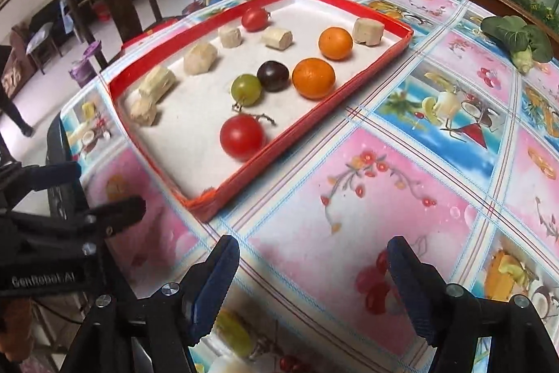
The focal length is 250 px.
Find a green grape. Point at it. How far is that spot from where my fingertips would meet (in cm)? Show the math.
Where the fingertips would meet: at (312, 241), depth ~ 12.9 cm
Green grape: at (245, 90), depth ~ 18.7 cm
Ahead = object depth - fingertip depth = 18.7 - 12.9 = 5.8 cm
Right of the fingertips ~ -5.2 cm
Down from the fingertips ~ -10.1 cm
Distance = sqrt(ahead**2 + right**2 + down**2) = sqrt(5.8**2 + (-5.2)**2 + (-10.1)**2) = 12.8 cm
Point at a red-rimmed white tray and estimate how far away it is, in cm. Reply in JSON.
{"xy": [251, 168], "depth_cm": 14.8}
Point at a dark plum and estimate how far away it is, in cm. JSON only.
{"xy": [273, 75], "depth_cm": 19.8}
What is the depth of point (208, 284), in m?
0.076
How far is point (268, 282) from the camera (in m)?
0.137
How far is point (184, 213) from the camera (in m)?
0.155
